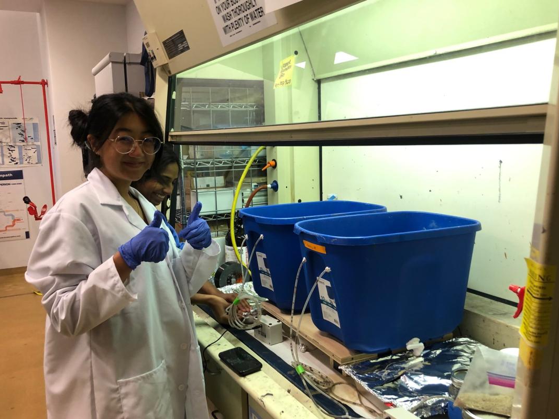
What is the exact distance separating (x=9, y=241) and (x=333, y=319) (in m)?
4.84

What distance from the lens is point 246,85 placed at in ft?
5.85

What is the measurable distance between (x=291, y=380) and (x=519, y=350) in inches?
30.9

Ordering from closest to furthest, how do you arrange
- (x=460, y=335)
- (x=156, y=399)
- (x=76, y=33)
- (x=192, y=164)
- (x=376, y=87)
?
(x=156, y=399), (x=460, y=335), (x=376, y=87), (x=192, y=164), (x=76, y=33)

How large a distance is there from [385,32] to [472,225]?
616 millimetres

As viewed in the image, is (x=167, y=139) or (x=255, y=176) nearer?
(x=167, y=139)

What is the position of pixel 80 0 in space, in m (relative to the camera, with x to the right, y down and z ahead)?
(-1.89, -1.99, 3.97)

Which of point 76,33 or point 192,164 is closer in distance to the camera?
point 192,164

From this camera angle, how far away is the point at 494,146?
1.35 meters

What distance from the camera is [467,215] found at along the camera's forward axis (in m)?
1.48

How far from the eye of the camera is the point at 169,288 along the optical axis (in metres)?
1.18

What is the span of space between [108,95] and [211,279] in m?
1.03

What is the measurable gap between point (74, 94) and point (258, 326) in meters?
3.56

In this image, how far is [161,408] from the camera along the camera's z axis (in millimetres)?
1138

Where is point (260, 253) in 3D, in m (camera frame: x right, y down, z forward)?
(-0.07, 0.16, 1.50)

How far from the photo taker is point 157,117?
1.26 metres

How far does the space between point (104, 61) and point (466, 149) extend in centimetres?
223

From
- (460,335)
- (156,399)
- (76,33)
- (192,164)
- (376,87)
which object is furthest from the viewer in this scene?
(76,33)

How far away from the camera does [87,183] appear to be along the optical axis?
1151mm

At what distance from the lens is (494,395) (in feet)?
2.80

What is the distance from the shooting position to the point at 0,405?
2.50m

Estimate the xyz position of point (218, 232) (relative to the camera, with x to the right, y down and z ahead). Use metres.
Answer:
(-0.34, 0.13, 2.31)

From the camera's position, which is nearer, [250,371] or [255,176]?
[250,371]
